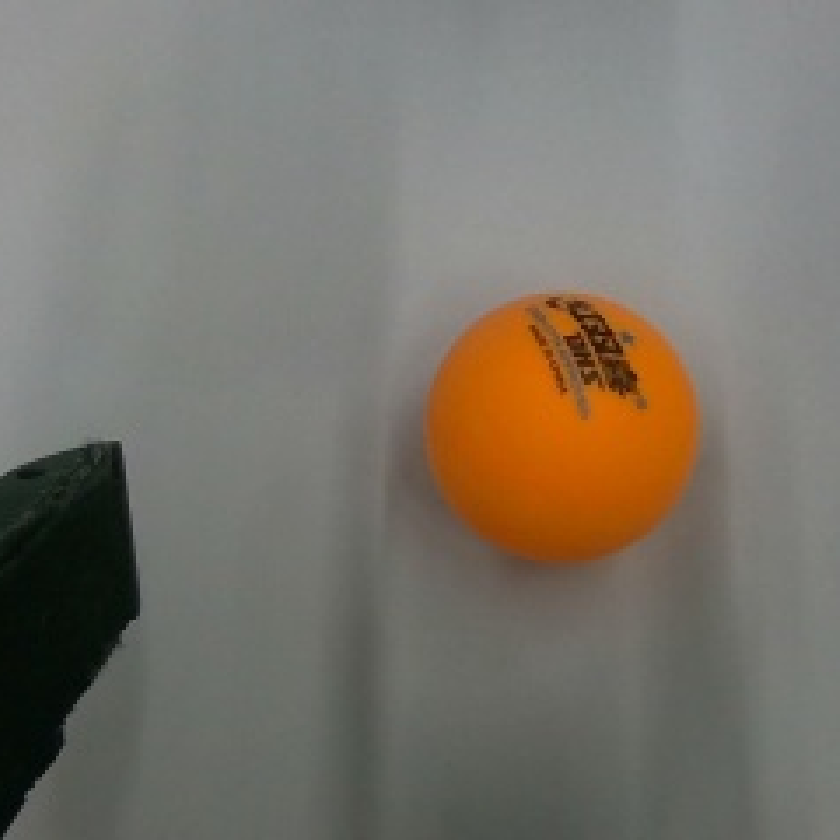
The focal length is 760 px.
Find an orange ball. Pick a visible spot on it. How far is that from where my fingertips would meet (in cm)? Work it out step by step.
Where the fingertips would meet: at (502, 470), depth ≈ 11.4 cm
Orange ball: at (565, 414), depth ≈ 9.6 cm
Ahead = object depth − fingertip depth = 9.6 − 11.4 = -1.8 cm
Right of the fingertips ≈ 0.7 cm
Down from the fingertips ≈ -0.8 cm
Straight-line distance = √(ahead² + right² + down²) = √((-1.8)² + 0.7² + (-0.8)²) = 2.1 cm
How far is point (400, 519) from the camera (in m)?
0.14
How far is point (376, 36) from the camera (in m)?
0.16
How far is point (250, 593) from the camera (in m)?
0.14
